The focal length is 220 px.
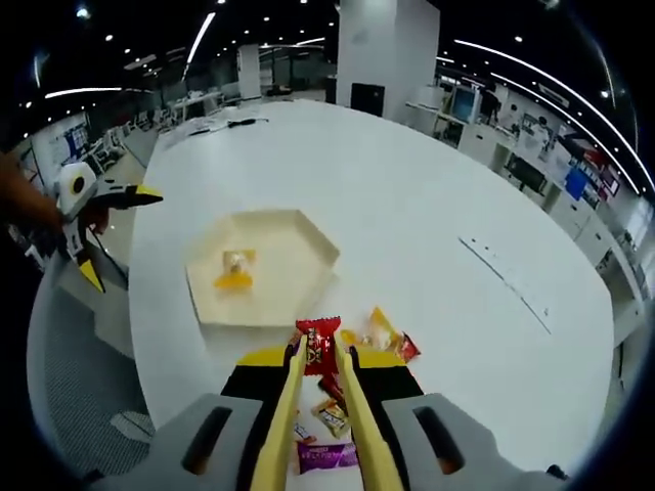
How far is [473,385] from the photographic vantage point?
0.18 meters

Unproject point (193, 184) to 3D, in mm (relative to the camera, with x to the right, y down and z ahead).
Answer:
(-343, -176, 483)

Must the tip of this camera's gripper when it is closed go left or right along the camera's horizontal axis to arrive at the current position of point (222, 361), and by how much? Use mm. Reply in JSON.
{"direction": "left", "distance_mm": 130}

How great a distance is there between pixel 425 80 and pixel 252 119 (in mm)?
2737

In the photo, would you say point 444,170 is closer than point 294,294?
No

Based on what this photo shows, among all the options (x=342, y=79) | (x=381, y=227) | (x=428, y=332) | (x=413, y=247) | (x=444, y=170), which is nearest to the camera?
(x=428, y=332)

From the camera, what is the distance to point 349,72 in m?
2.24

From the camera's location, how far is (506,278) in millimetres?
298

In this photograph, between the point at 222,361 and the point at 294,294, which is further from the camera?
the point at 294,294

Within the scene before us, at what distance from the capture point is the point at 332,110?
3.578 ft

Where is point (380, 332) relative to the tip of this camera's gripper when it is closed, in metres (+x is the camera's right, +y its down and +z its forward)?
(0.052, 0.036, 0.096)

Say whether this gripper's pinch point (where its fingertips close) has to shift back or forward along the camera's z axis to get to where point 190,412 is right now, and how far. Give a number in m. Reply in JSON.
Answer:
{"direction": "back", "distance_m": 0.083}

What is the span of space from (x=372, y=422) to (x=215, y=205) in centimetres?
46.7

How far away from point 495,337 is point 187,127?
4.999ft

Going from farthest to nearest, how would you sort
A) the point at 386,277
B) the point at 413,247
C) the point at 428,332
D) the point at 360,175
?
1. the point at 360,175
2. the point at 413,247
3. the point at 386,277
4. the point at 428,332

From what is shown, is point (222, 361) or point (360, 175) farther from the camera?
point (360, 175)

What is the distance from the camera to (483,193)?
0.51 metres

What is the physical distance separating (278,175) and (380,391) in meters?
0.51

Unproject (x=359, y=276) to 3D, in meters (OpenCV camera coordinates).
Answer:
(0.052, 0.037, 0.303)

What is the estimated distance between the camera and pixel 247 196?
0.43 meters

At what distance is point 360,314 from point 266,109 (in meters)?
1.38

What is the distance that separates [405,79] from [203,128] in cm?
250.2

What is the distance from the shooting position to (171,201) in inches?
17.15

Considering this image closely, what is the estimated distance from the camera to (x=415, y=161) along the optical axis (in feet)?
1.99

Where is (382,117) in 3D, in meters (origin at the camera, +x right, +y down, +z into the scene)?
(0.754, -1.708, 2.311)

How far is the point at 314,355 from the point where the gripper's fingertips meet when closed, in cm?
2.1

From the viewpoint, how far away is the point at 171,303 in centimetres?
25.6
